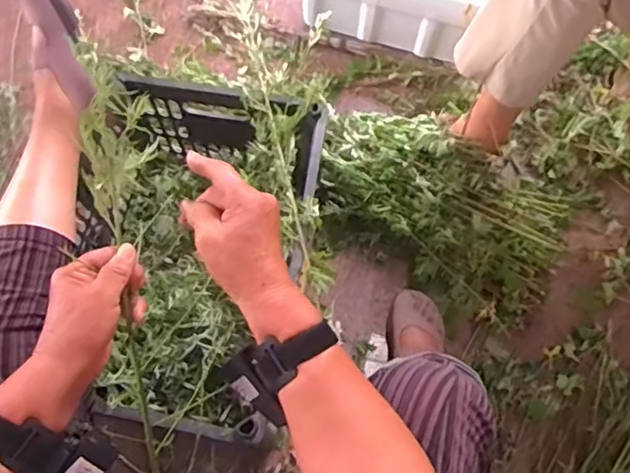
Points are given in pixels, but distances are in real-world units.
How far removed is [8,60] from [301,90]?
79.1 cm

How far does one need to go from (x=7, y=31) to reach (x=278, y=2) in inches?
24.11

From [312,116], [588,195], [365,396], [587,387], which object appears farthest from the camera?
[588,195]

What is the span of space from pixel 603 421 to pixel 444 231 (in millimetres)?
372

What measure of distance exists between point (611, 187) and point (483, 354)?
41.1cm

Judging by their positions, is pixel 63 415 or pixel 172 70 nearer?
pixel 63 415

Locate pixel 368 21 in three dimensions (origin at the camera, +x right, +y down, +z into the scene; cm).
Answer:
(10.8, -43.8, 116.5)

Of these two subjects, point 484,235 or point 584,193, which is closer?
point 484,235

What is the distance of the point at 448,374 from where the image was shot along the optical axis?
1.644 feet

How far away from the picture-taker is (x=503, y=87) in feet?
2.860

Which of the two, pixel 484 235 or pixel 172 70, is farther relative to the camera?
pixel 172 70

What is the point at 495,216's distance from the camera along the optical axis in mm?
968

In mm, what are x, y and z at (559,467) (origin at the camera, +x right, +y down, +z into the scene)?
(362, 344, 869)

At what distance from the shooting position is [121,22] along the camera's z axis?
4.084 ft

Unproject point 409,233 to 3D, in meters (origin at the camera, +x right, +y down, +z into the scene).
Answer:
(0.162, -0.005, 0.984)

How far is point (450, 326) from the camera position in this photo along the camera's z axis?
99.9cm

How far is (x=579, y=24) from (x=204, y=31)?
2.505 feet

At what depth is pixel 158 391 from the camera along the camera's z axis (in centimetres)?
81.6

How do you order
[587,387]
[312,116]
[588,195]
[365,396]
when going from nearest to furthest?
1. [365,396]
2. [312,116]
3. [587,387]
4. [588,195]

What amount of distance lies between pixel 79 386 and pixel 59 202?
35.1 cm

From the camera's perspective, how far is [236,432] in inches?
25.07

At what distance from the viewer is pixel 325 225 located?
103.4 centimetres

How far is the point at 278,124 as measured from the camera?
0.794m
